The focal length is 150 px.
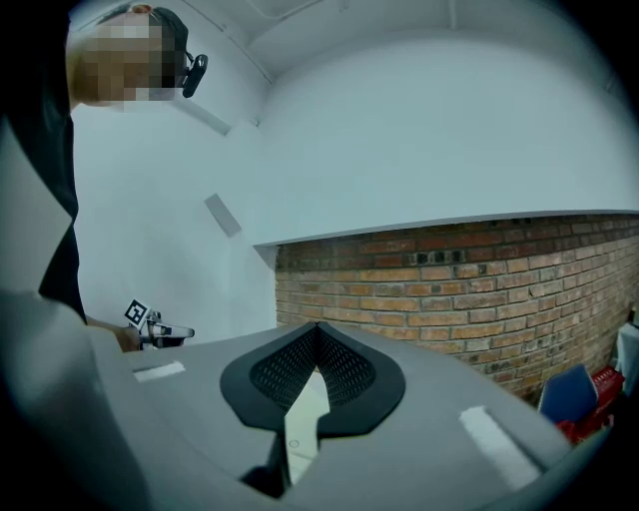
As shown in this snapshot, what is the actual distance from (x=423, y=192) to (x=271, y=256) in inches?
30.57

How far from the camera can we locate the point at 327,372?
0.086 m

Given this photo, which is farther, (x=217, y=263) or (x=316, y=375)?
(x=217, y=263)

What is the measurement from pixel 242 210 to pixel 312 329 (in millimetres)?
753

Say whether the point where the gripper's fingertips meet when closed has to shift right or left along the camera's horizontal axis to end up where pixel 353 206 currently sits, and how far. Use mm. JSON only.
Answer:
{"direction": "right", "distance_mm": 125}

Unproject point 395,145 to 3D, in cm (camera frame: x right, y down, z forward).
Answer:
(27.3, -37.9, 44.1)

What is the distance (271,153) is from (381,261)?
81.9 centimetres

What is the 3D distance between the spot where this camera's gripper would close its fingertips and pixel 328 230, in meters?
0.450

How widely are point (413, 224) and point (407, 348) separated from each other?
18.13 inches

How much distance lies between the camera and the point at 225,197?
2.029ft

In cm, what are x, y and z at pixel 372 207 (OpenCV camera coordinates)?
(17.5, -14.3, 46.7)

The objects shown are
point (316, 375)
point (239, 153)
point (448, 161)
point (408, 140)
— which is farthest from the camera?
point (239, 153)

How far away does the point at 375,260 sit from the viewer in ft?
1.938

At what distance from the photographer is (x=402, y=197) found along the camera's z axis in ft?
1.389

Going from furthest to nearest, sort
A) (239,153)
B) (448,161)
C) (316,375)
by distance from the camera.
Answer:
1. (239,153)
2. (316,375)
3. (448,161)

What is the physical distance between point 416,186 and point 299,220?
44.4cm

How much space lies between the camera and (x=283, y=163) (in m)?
0.690

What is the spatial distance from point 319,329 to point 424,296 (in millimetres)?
566

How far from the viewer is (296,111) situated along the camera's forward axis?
71.0 centimetres

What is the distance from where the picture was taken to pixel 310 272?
2.406ft

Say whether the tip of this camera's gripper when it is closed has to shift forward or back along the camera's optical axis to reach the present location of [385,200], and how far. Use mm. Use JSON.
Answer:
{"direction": "forward", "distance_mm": 342}

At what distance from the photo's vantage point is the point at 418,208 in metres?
0.399

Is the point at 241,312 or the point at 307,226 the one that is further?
the point at 241,312

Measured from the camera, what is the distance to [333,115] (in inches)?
22.75

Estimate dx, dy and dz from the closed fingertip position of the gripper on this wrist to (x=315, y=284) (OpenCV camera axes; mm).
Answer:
(-15, 112, 606)

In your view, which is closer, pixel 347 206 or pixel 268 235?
pixel 347 206

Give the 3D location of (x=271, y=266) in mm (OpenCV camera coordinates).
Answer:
(-277, 93, 835)
